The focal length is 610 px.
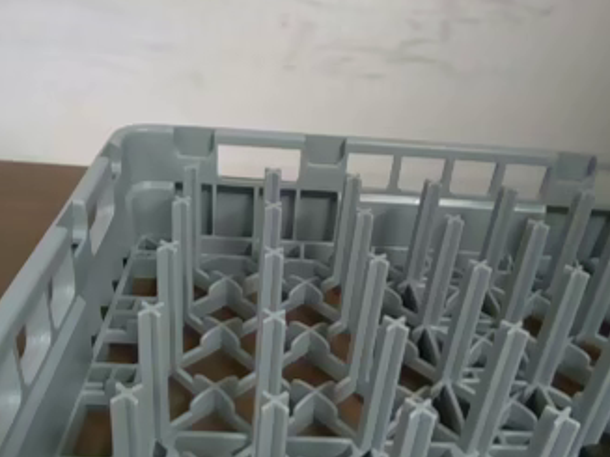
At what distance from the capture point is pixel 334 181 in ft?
1.53

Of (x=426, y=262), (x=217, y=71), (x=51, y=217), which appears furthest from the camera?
(x=217, y=71)

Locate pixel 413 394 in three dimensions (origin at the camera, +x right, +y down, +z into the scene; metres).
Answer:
(0.062, 0.095, 0.347)

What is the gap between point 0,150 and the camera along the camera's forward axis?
2.009ft

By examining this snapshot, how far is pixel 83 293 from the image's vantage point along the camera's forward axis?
1.046ft

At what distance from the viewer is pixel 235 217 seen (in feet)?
1.57

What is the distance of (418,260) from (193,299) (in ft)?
0.55

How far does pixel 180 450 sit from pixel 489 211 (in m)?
0.29

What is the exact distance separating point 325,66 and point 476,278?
338 mm

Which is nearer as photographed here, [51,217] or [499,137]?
[51,217]

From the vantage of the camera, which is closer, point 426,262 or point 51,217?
point 426,262

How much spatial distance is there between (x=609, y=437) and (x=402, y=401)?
0.367ft

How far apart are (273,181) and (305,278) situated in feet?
0.25

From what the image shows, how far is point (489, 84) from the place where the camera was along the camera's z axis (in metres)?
0.62

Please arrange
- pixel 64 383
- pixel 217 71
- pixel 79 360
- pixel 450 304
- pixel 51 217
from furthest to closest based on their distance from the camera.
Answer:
pixel 217 71, pixel 51 217, pixel 450 304, pixel 79 360, pixel 64 383

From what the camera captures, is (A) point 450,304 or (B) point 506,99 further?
(B) point 506,99

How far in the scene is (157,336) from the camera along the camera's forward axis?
26.4 cm

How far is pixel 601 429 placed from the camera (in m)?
0.31

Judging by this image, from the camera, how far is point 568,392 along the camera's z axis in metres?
0.36

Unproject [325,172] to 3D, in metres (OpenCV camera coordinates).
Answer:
(0.015, -0.042, 0.464)

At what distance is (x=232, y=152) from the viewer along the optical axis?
1.697 feet

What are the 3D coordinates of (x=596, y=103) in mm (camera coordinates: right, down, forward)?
(296, -127, 634)

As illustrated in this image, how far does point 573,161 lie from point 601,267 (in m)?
0.09
